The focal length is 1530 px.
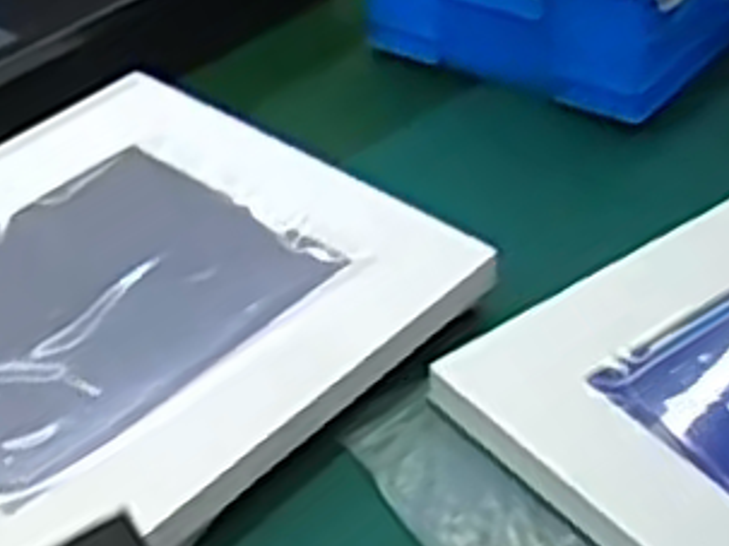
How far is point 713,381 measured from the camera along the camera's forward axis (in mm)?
673

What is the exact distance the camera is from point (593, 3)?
816 mm

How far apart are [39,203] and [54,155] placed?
0.032 metres

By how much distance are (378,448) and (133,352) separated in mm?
118

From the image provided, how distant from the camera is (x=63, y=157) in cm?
77.9

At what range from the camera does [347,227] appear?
0.730m

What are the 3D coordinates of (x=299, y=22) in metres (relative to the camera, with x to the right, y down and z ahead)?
(-0.043, -0.168, 1.029)

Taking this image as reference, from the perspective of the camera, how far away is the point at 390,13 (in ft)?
2.925

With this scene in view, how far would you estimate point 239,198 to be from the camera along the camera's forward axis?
2.479 ft

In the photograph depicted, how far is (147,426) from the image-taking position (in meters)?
0.640

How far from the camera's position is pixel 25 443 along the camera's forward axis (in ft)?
2.087

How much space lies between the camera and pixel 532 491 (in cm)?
64.8

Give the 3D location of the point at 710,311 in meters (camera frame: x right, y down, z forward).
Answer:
(0.162, 0.018, 0.705)

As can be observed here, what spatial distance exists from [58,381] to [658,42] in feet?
1.221

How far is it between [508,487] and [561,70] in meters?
0.285

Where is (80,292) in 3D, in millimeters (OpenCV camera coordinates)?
(-131, 9, 721)
